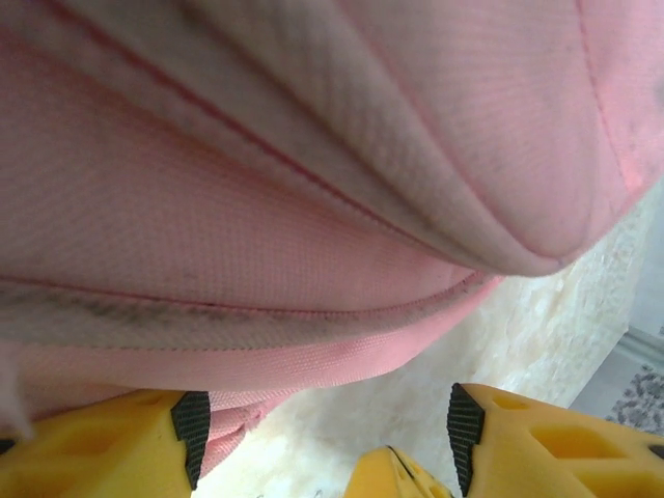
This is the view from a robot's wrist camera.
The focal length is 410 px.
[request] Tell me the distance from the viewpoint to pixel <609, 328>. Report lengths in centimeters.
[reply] Measured from the camera, pixel <609, 328> is 58.7 centimeters away.
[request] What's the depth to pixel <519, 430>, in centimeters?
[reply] The range from the camera to pixel <519, 430> is 6.9 centimeters.
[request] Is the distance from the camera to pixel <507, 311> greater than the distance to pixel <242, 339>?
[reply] Yes.
